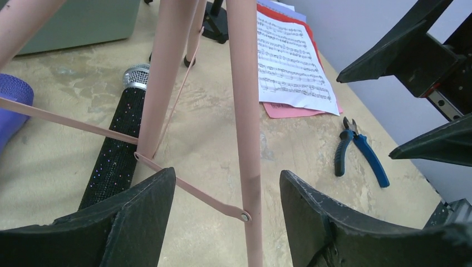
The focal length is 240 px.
[request] If this shot were printed on clear film and looked at from the front, would the black microphone located at (110, 180) appear on the right or left of the purple microphone located at (16, 92)?
[reply] right
[request] If the photo were rotated 90 degrees clockwise, which would be further left: the purple microphone located at (16, 92) or the black microphone located at (110, 180)?
[reply] the black microphone
[request] After an up-down flip of the picture, where would the purple microphone located at (16, 92) sit relative to the black microphone located at (110, 180): right or left?
[reply] left
